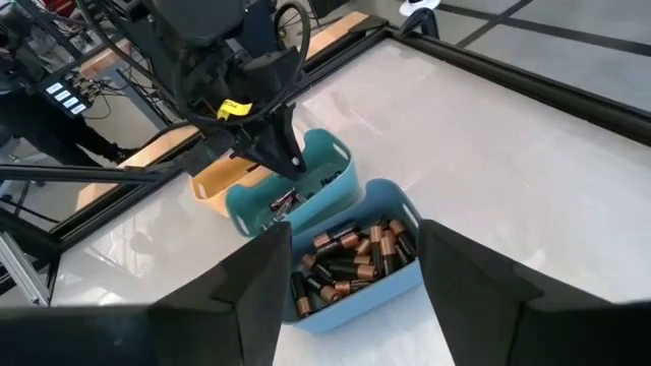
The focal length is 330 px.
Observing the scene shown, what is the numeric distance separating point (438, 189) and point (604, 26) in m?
1.802

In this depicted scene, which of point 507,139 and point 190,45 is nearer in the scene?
point 190,45

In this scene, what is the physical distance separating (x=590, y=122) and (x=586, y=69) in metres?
1.429

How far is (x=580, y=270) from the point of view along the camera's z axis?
0.887 ft

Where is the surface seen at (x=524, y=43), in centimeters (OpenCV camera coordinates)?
(104.4, -71.9, 168.8)

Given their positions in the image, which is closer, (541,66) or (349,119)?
(349,119)

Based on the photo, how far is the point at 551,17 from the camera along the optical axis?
1721 millimetres

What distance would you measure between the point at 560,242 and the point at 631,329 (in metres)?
0.305

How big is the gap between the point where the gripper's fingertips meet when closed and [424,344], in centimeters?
22.4

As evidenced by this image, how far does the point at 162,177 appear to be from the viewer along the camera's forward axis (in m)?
0.590

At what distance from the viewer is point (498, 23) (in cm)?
189.7

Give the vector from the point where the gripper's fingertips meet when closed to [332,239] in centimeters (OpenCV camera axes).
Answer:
(-0.1, 4.2, 24.0)

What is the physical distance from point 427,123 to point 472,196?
136mm

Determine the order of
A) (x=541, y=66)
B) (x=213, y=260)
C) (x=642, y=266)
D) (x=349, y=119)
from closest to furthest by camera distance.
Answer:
(x=642, y=266)
(x=213, y=260)
(x=349, y=119)
(x=541, y=66)

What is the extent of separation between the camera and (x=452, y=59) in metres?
0.497

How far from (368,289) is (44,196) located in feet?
11.219

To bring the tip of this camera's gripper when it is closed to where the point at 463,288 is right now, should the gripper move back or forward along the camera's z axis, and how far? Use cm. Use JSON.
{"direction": "back", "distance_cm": 3.2}

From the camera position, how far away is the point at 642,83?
1.255 m

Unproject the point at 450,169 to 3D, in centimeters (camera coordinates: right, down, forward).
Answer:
(15.0, -1.5, 38.6)

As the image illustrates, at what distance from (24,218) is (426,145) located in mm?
662

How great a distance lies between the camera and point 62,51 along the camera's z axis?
5.396ft

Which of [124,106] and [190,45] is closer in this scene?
[190,45]

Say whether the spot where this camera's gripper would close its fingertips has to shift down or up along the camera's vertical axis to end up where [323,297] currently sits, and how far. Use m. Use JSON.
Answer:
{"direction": "down", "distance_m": 0.095}

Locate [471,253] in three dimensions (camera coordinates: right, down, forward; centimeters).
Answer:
(3.6, 1.7, 7.8)

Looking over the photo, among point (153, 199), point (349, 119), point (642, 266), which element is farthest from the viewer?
point (153, 199)

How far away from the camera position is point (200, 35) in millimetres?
257

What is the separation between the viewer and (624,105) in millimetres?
334
